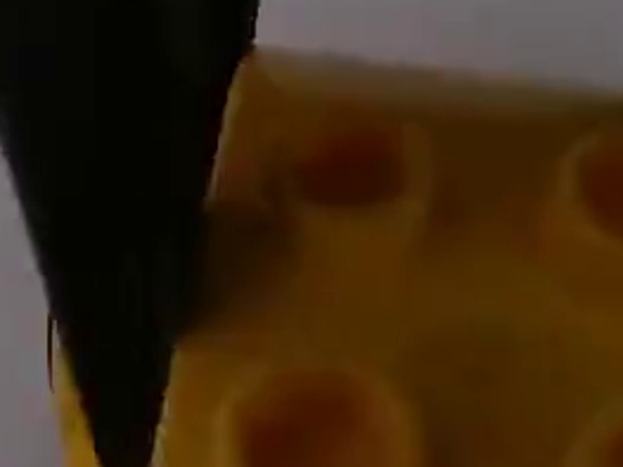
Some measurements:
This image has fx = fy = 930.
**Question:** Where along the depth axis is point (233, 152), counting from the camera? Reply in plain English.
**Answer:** The z-distance from the camera to point (233, 152) is 0.060 meters.

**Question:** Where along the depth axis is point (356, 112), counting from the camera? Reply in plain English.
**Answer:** The z-distance from the camera to point (356, 112) is 0.061 meters.

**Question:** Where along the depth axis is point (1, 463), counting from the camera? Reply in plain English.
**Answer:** The z-distance from the camera to point (1, 463) is 0.110 meters.

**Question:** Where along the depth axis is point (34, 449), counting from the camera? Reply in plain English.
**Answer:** The z-distance from the camera to point (34, 449) is 0.111 meters.

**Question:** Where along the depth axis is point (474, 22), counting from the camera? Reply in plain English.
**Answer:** The z-distance from the camera to point (474, 22) is 0.158 meters.

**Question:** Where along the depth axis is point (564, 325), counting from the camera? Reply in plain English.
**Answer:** The z-distance from the camera to point (564, 325) is 0.053 meters.

